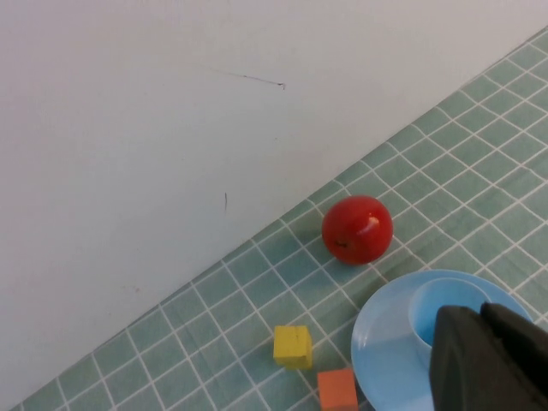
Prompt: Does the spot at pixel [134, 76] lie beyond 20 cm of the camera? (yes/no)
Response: Yes

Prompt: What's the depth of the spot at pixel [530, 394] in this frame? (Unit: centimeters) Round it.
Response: 8 cm

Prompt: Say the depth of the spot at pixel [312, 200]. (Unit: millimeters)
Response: 733 mm

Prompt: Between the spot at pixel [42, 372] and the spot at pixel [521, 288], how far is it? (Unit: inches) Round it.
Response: 22 in

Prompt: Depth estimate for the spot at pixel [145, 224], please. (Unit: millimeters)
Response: 560 mm

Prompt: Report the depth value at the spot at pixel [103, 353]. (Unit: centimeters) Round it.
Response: 65 cm

